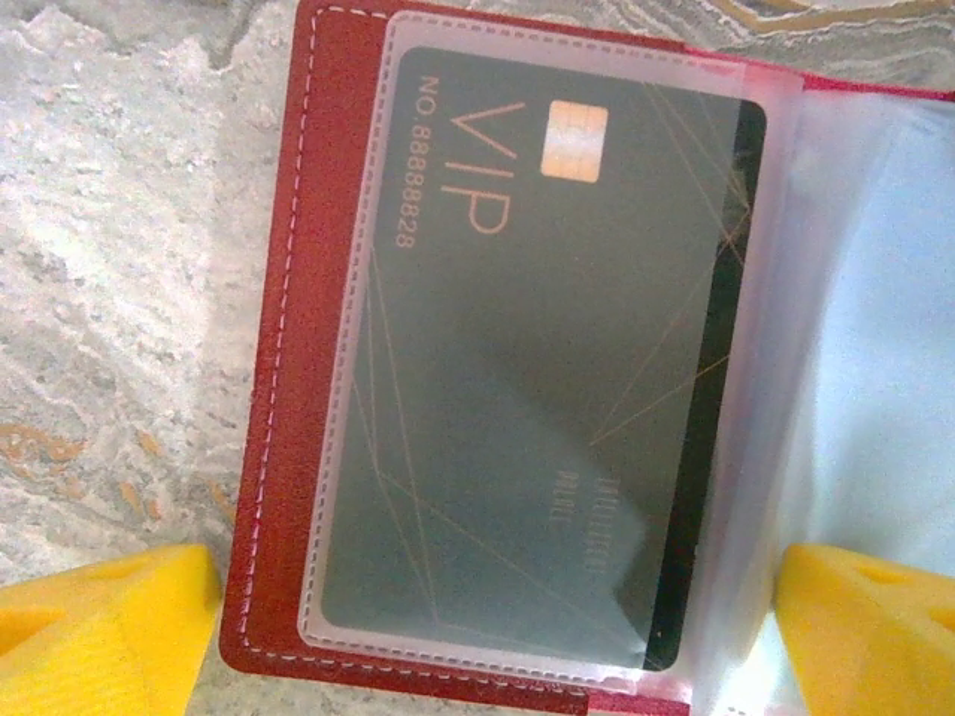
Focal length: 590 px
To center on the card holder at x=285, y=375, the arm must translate left.
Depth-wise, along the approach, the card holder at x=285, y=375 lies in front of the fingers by 0.009 metres.
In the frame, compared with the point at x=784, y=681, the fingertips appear higher.
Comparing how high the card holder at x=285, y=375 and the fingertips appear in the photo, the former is higher.
